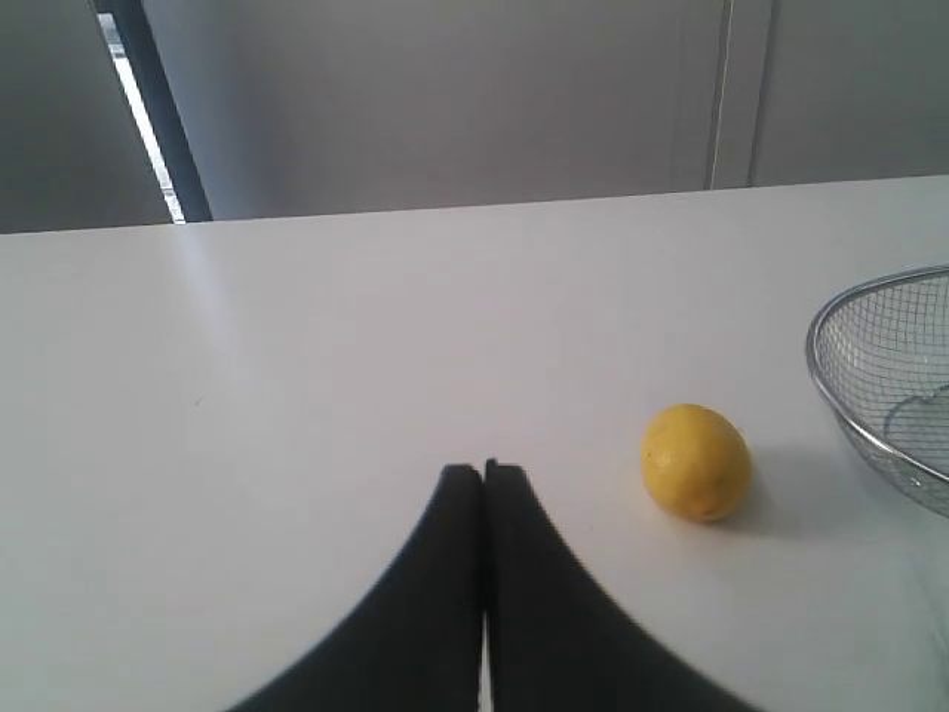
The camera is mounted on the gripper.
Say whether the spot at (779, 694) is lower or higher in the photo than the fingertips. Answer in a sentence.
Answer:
In the photo, the spot at (779, 694) appears lower than the fingertips.
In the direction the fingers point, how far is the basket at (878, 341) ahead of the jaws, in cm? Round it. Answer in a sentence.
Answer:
The along-axis distance from the fingertips to the basket at (878, 341) works out to 33 cm.
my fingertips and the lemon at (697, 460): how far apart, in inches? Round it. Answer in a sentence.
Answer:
From the end effector fingertips to the lemon at (697, 460) it is 11 in.
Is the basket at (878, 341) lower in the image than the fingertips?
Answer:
No.
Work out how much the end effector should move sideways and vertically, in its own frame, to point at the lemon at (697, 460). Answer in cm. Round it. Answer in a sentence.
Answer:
The gripper should go 11 cm to the right and 12 cm down.
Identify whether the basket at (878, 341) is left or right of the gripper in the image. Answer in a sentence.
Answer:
The side of the gripper that the basket at (878, 341) is on is the right.
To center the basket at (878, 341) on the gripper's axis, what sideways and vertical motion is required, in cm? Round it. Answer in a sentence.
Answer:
Move the gripper 25 cm to the right and 10 cm down.
